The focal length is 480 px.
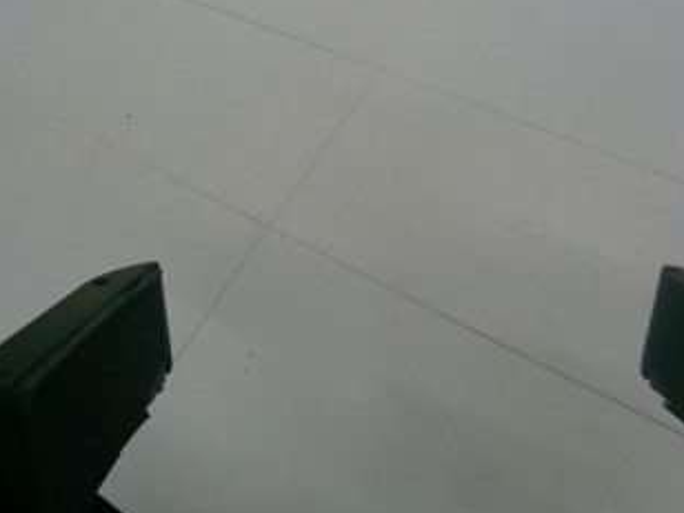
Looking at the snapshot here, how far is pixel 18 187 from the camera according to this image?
217 mm

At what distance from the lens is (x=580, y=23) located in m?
0.224

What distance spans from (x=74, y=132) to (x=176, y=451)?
15.4 cm

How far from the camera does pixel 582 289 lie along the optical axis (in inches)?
6.83

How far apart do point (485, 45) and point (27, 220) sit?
0.718 ft

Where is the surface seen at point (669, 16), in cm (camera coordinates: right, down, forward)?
(15.5, -11.4, 22.1)

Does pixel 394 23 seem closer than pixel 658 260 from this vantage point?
No

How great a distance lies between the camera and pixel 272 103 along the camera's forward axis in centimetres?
22.2

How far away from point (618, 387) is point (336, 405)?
0.314 feet

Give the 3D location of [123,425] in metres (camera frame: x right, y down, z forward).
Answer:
(-0.035, 0.027, 0.079)

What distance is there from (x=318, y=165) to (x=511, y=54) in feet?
0.347

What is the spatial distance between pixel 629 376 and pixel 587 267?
4.1 centimetres

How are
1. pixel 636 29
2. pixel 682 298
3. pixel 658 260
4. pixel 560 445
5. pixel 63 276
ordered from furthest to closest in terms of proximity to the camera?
pixel 636 29
pixel 63 276
pixel 658 260
pixel 560 445
pixel 682 298

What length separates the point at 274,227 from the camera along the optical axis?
0.196 metres

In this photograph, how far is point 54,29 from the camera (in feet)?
0.841

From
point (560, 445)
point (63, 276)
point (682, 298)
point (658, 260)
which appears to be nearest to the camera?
point (682, 298)

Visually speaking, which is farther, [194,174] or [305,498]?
[194,174]

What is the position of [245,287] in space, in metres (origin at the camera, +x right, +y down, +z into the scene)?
(-0.037, 0.012, 0.187)

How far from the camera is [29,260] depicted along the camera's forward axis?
7.92 inches

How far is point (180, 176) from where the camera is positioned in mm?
211

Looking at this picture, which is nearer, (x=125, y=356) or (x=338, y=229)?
(x=125, y=356)

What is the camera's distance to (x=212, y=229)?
199 millimetres

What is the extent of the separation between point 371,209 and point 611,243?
9.3 centimetres
